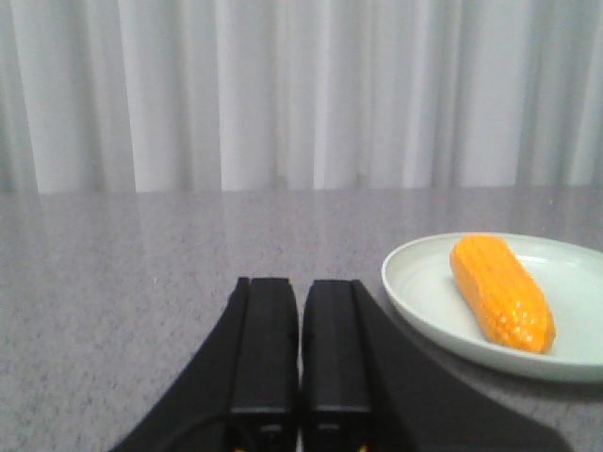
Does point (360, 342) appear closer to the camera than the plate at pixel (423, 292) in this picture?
Yes.
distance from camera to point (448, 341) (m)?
Estimated at 0.280 metres.
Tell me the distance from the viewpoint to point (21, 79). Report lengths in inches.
Point (21, 79) sits about 26.4 inches away.
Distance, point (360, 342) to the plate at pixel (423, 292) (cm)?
~29.7 centimetres
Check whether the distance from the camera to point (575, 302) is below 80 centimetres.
Yes.
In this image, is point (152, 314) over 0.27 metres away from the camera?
Yes.
